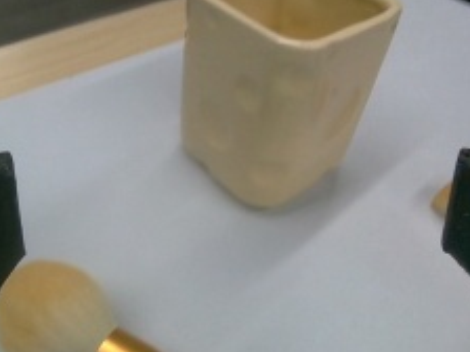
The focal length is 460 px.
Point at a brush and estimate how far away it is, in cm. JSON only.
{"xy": [57, 327], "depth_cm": 16.7}
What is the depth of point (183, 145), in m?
0.29
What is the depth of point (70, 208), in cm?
24.8
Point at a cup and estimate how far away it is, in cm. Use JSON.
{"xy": [282, 76], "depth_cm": 19.0}
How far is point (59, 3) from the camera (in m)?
1.71
